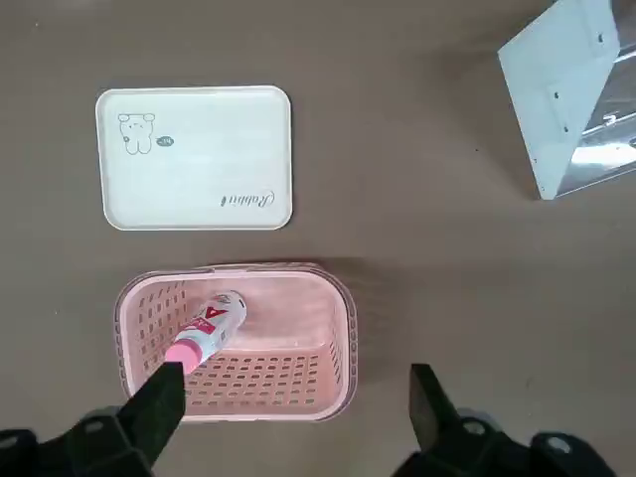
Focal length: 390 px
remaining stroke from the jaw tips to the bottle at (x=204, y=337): 0.31 meters
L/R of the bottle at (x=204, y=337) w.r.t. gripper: left
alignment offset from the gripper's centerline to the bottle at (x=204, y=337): 0.14 meters to the left, then 0.11 meters down
